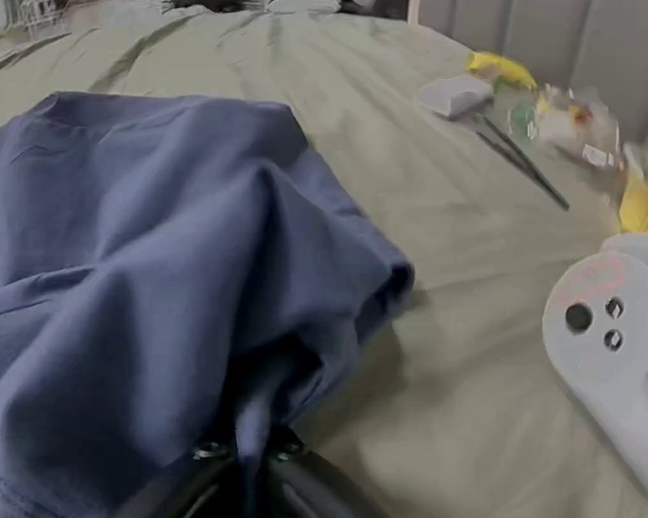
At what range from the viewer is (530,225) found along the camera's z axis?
0.737 ft

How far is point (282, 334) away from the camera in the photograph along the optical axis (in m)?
0.111

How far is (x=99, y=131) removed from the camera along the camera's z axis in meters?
0.173

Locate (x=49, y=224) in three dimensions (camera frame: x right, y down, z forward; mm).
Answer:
(-123, -17, 130)

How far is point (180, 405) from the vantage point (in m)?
0.088

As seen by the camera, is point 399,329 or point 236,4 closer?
point 399,329

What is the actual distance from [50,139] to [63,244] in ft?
0.262

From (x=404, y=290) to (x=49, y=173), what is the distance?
18.1cm

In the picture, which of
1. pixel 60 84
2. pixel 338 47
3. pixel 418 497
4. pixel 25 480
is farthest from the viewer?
pixel 338 47

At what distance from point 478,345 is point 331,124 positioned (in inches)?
7.66

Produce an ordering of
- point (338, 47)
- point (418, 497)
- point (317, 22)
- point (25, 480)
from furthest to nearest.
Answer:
point (317, 22)
point (338, 47)
point (418, 497)
point (25, 480)

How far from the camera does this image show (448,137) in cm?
29.1

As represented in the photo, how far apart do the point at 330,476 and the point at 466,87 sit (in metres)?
0.415

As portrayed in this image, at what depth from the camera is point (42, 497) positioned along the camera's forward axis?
0.218 ft

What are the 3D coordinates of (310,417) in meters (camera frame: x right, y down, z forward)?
(-0.003, 0.054, 0.116)

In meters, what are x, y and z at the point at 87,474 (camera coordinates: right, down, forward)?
(-0.067, 0.065, 0.077)

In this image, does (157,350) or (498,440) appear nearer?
(157,350)

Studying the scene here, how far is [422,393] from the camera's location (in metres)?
0.131

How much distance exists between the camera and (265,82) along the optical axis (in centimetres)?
31.9

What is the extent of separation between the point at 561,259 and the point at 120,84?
40.4 cm

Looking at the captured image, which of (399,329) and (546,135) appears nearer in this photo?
(399,329)

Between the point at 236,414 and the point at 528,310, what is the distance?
15.3cm

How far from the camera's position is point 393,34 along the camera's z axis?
60.0 cm
